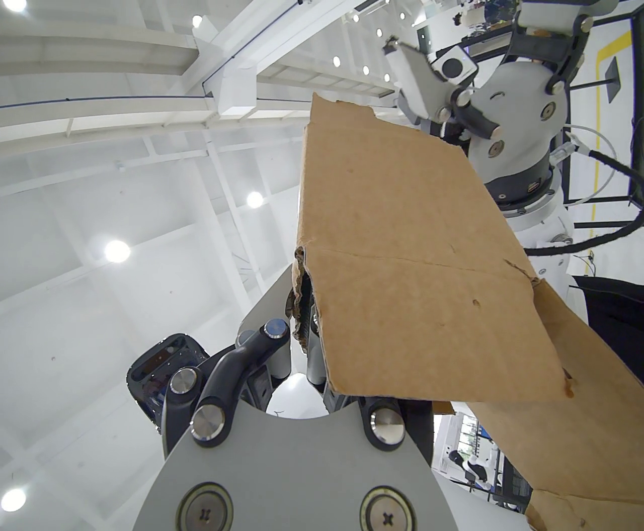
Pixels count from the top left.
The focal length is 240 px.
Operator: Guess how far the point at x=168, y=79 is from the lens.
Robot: Somewhere near 9.2 feet.
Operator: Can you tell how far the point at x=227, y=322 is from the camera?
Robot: Close to 11.4 feet.
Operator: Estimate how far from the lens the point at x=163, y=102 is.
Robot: Roughly 7.9 feet from the viewpoint.
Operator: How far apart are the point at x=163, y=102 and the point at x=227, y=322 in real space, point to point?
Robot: approx 9.0 feet
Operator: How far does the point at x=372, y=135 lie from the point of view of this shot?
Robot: About 0.4 feet from the camera.
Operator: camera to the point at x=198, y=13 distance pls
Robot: Around 9.2 feet.
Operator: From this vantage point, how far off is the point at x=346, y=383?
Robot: The camera is 0.2 feet from the point at x=346, y=383.
